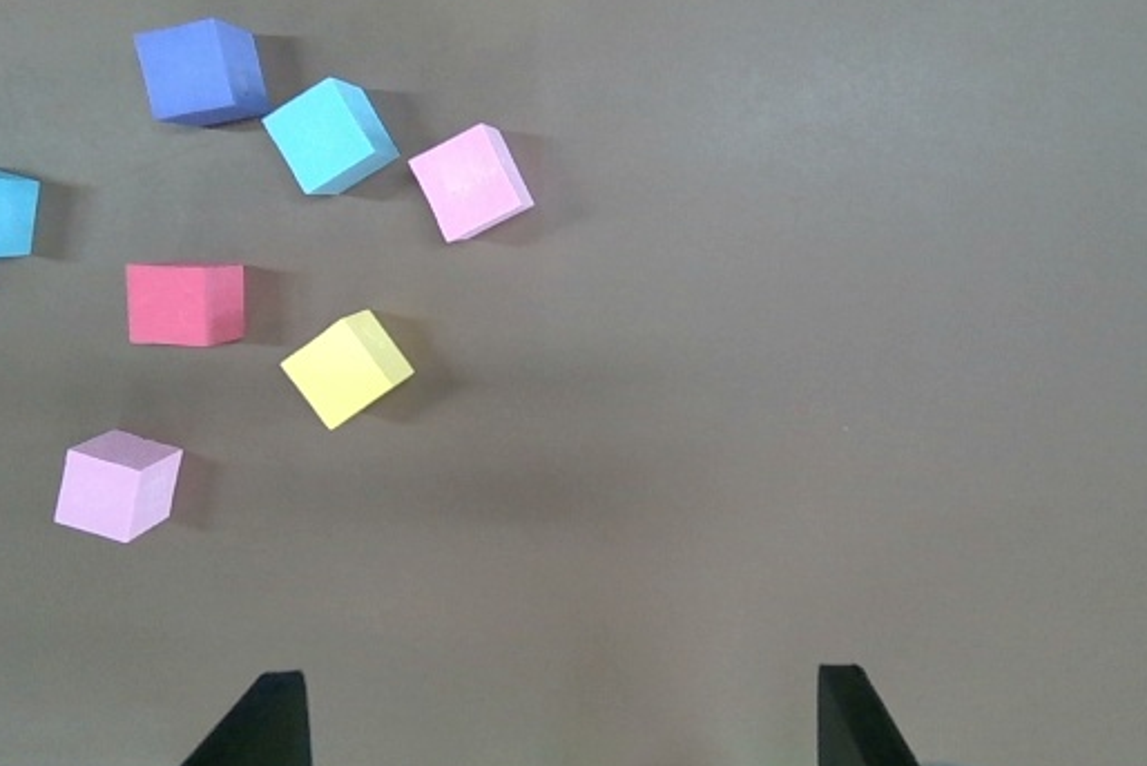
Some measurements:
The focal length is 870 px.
**Could you tell me whether the pink block at (474, 186) would fit into a gap 5 inches wide? Yes or no?**
Yes

**Distance between the pink block at (474, 186) and the pink cube at (117, 485) please
No need to be exact. Use a full sentence.**
The distance of the pink block at (474, 186) from the pink cube at (117, 485) is about 14 inches.

